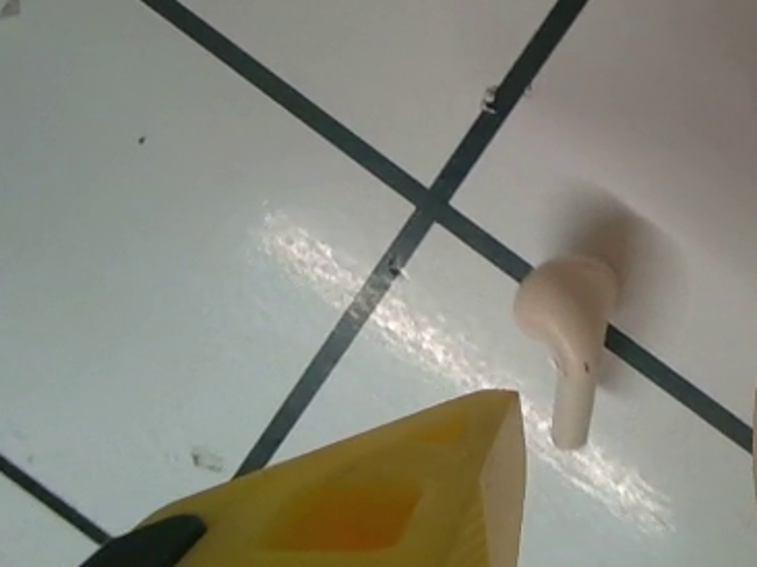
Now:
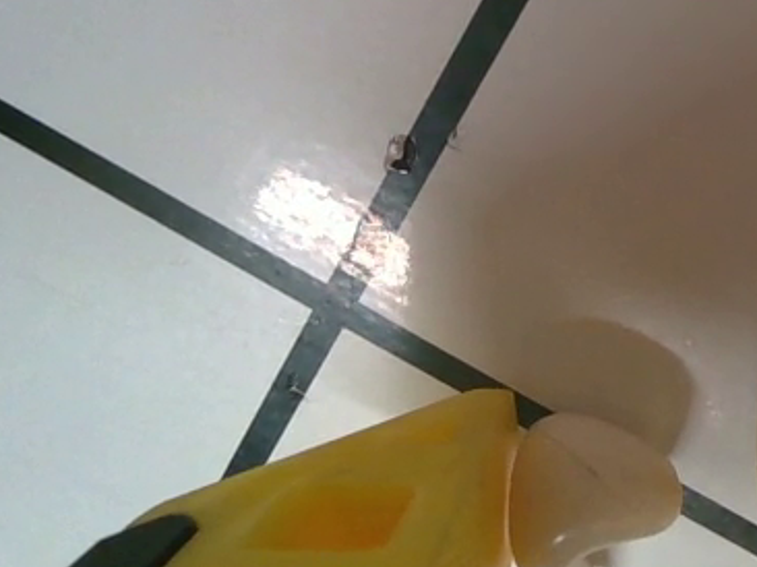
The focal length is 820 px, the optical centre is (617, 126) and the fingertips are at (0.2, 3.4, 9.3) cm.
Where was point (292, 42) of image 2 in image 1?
[430, 19]
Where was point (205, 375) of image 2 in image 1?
[330, 254]
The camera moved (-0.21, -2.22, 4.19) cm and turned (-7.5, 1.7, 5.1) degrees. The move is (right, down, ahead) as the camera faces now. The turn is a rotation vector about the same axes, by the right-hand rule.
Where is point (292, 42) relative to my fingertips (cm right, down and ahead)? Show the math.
Match in image 1: (430, 19)
Lens distortion: small
With the camera's turn undone = (430, 19) rotated by (7.5, -1.7, -5.1) degrees = (385, -75)
Disparity in y = -75 - 42 = -117 px
Pixels from centre = -75 - 126 = -201 px
Depth = (focal length * move down - pixels from centre * move ahead) / disparity = (820 * (-2.22) - (-201) * 4.19) / (-117) = (-1820.4 - (-842.19)) / (-117) = -978.21 / (-117) = 8.4 cm
Right of the camera = (x - centre x) * depth / focal length = (292 - 617) * 8.4 / 820 = -3.3 cm
Down from the camera = (y - centre y) * depth / focal length = (42 - 126) * 8.4 / 820 = -0.9 cm
From the fingertips = (right, down, depth) - fingertips = (-3.3, -0.9, 8.4) - (0.2, 3.4, 9.3) = (-3.5, -4.3, -0.9) cm
Would the fingertips close on that exact spot? no
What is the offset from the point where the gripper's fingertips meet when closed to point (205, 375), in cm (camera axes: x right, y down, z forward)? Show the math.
Match in image 1: (330, 254)
Lens distortion: small
With the camera's turn undone = (330, 254) rotated by (7.5, -1.7, -5.1) degrees = (314, 172)
Disparity in y = 172 - 375 = -203 px
Pixels from centre = 172 - 126 = 46 px
Depth = (focal length * move down - pixels from centre * move ahead) / disparity = (820 * (-2.22) - 46 * 4.19) / (-203) = (-1820.4 - 192.74) / (-203) = -2013.14 / (-203) = 9.9 cm
Right of the camera = (x - centre x) * depth / focal length = (205 - 617) * 9.9 / 820 = -5.0 cm
Down from the camera = (y - centre y) * depth / focal length = (375 - 126) * 9.9 / 820 = 3.0 cm
From the fingertips = (right, down, depth) - fingertips = (-5.0, 3.0, 9.9) - (0.2, 3.4, 9.3) = (-5.2, -0.4, 0.6) cm
Would the fingertips close on that exact spot? no
